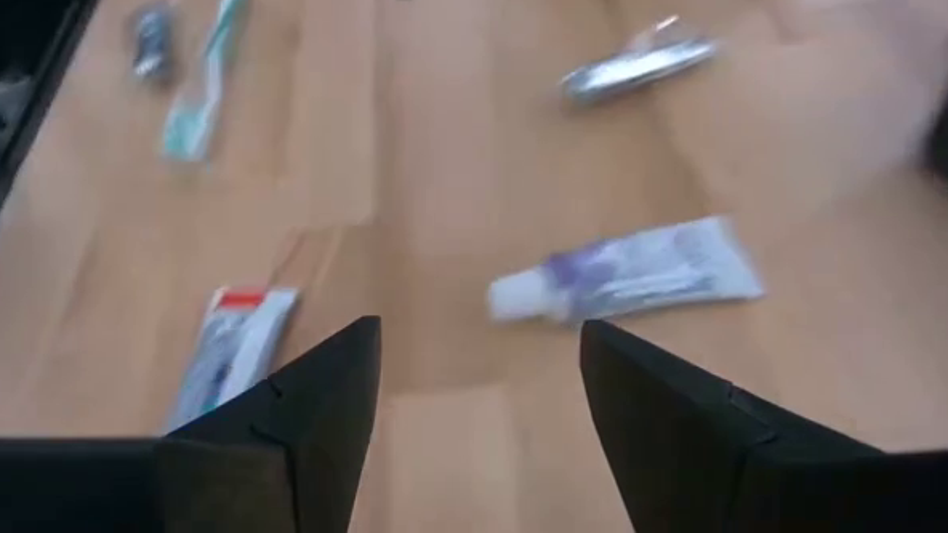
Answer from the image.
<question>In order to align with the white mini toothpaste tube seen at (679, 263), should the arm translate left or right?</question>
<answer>Pretty sure it's right.</answer>
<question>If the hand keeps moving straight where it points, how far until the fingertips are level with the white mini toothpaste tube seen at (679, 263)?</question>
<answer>Close to 8.1 cm.</answer>
